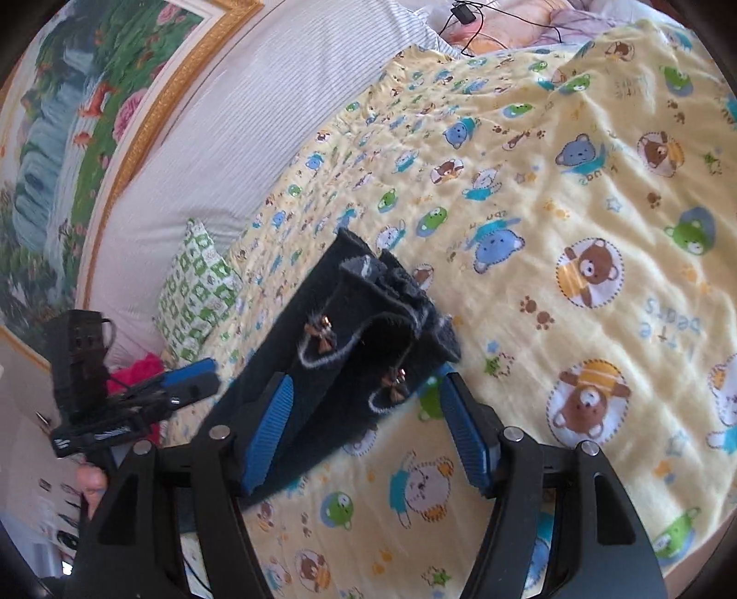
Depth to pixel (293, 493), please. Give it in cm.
Around 15.7 centimetres.
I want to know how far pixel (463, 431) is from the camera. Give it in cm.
Approximately 8.0 centimetres.
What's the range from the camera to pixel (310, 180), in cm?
Depth: 49.3 centimetres.
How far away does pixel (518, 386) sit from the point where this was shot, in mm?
I'd say 92 millimetres.
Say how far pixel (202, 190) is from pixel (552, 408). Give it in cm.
Best guess: 68.8 centimetres.
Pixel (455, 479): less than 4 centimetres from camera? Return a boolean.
false
